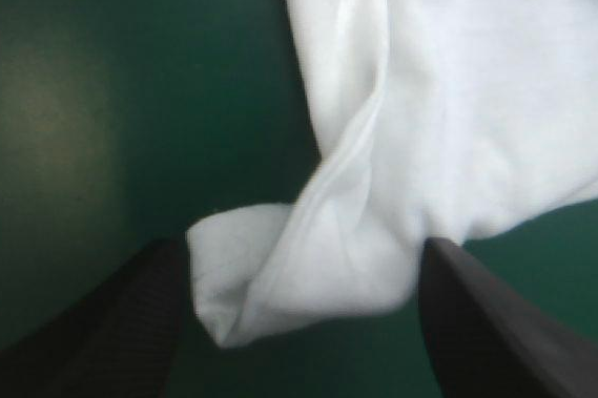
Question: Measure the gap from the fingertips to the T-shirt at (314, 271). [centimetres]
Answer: 0.5 centimetres

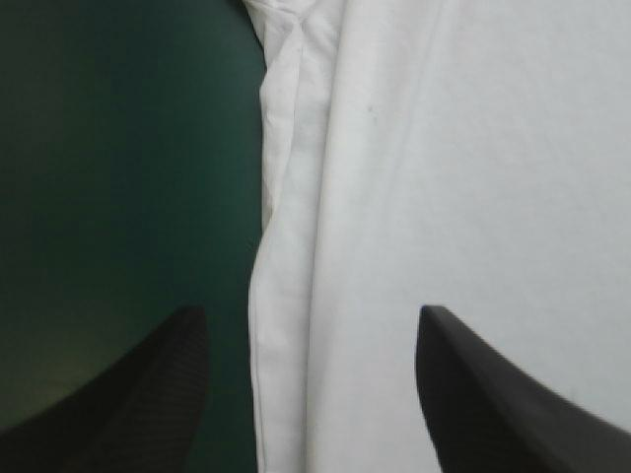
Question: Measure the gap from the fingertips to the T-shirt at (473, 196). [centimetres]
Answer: 18.7 centimetres

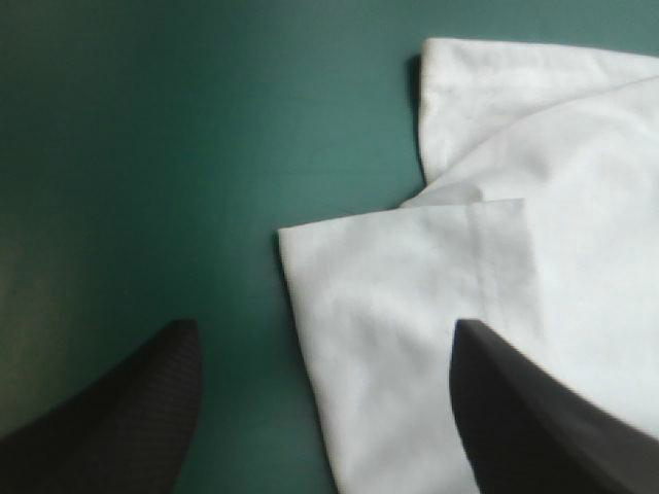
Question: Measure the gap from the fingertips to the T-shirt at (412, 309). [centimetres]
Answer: 8.9 centimetres

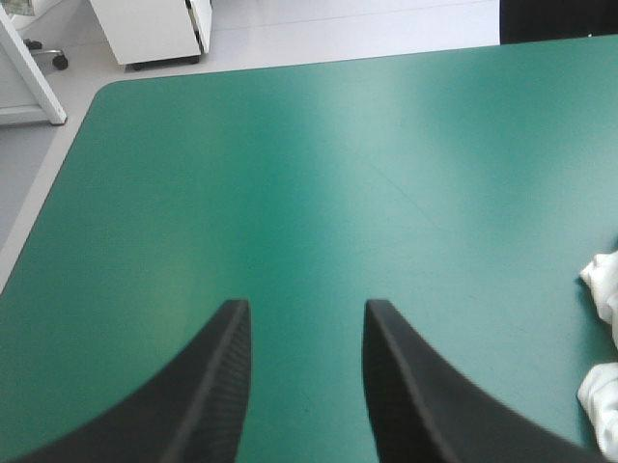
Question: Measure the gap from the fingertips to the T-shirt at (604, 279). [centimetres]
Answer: 39.0 centimetres

